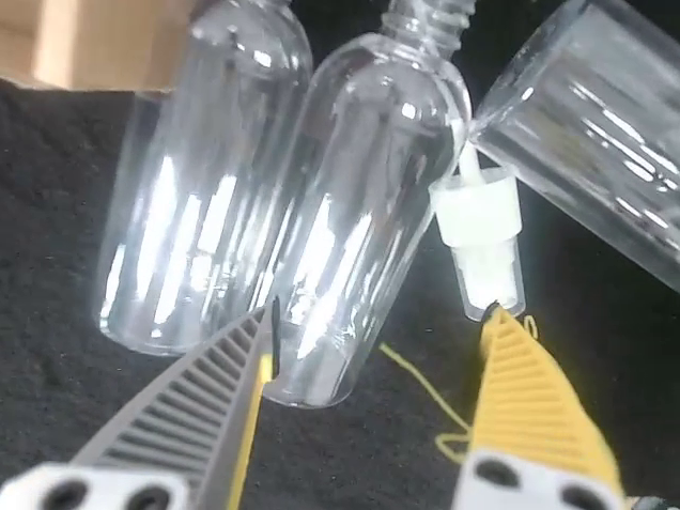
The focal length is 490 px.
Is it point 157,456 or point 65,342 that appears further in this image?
point 65,342

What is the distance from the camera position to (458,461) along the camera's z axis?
0.596ft

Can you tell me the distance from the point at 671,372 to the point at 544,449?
10.7 cm

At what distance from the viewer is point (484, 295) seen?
0.14 metres

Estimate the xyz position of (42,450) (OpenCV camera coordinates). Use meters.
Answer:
(-0.136, 0.089, 0.220)

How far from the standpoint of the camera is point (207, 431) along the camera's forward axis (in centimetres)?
9.1

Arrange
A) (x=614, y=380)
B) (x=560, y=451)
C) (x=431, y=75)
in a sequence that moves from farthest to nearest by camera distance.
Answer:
(x=614, y=380)
(x=431, y=75)
(x=560, y=451)

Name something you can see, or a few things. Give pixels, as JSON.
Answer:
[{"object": "clear bottle", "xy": [361, 190]}]

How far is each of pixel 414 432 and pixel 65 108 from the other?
17.3 centimetres

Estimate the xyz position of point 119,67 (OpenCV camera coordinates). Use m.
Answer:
(-0.055, -0.047, 0.120)

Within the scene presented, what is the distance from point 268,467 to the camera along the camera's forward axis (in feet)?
0.65

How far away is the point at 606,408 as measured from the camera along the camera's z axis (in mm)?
166

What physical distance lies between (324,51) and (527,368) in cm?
10.8

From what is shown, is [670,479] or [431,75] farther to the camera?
[670,479]

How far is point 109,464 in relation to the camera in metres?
0.08

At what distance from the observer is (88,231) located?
0.606 feet

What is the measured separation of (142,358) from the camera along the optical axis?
196 millimetres

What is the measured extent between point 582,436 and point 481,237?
6.3cm
